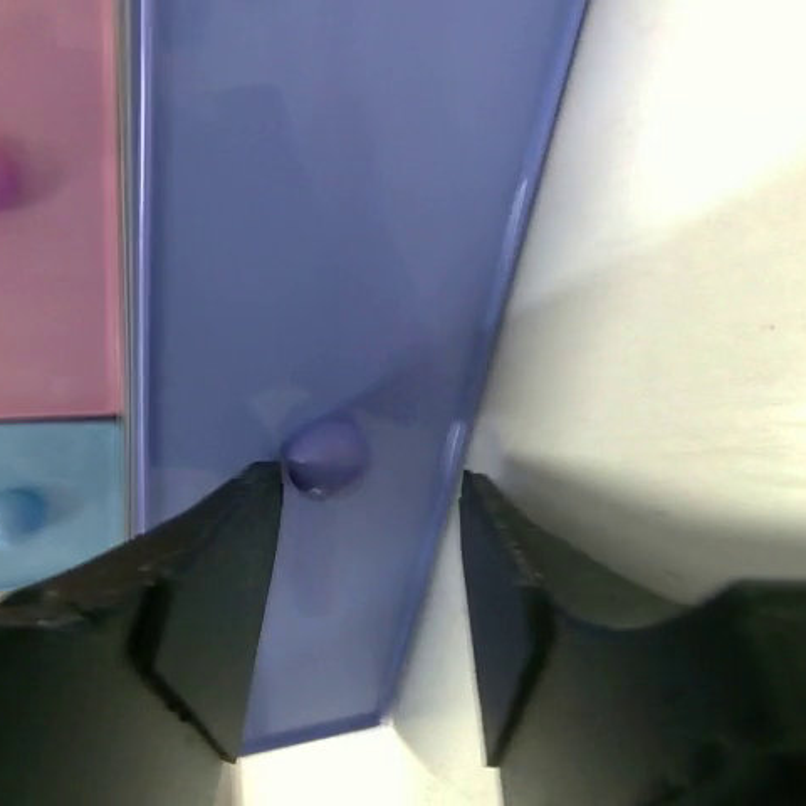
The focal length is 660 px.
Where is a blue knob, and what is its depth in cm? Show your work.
Position in the image: (10, 516)
Opposite edges: (11, 489), (11, 546)
Size in the image = 546 - 489 = 57 px
True size: about 2.0 cm
Distance = focal length * true size / size in the image = 660 * 2.0 / 57 = 23.2 cm
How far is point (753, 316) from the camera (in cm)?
9.1
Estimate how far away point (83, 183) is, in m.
0.185
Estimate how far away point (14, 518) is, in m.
0.223
